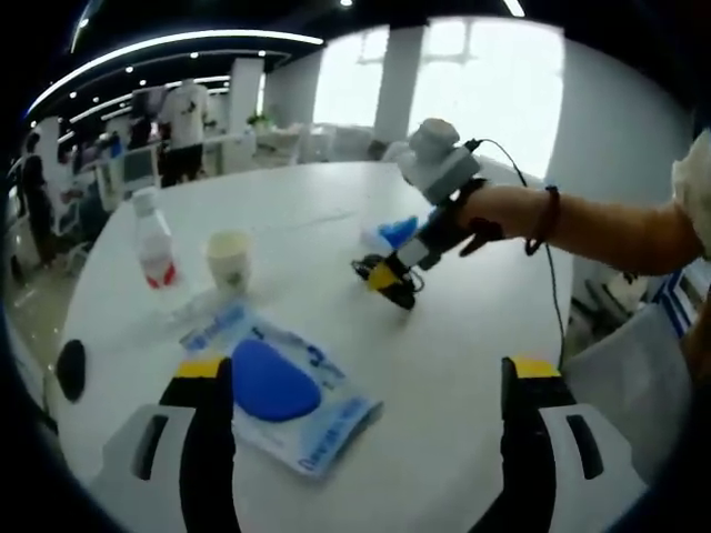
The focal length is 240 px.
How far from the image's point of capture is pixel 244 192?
65.3 cm

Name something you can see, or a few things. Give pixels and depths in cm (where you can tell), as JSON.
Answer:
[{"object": "cable", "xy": [370, 269]}, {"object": "paper cup", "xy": [230, 259], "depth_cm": 25.1}, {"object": "red label", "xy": [169, 274], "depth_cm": 20.1}, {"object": "blue disc", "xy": [278, 389], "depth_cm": 19.1}]

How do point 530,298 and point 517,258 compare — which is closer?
point 530,298

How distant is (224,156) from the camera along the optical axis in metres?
2.346

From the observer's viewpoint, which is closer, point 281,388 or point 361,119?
point 281,388

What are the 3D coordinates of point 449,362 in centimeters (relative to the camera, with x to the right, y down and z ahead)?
(10.3, 12.6, 25.8)

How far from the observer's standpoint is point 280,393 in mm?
188

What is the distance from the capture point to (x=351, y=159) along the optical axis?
7.921 feet

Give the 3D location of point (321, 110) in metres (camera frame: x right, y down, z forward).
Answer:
(-0.804, -2.731, 3.636)

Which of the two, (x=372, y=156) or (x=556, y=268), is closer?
(x=556, y=268)

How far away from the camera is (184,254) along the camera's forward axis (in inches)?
13.86

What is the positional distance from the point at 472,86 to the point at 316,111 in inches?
117.84

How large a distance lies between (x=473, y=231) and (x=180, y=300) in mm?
394

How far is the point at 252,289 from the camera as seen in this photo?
0.317 m

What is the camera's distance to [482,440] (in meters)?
0.169

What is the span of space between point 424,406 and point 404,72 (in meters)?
3.297

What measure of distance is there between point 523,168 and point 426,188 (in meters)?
2.319

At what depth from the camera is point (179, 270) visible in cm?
21.7
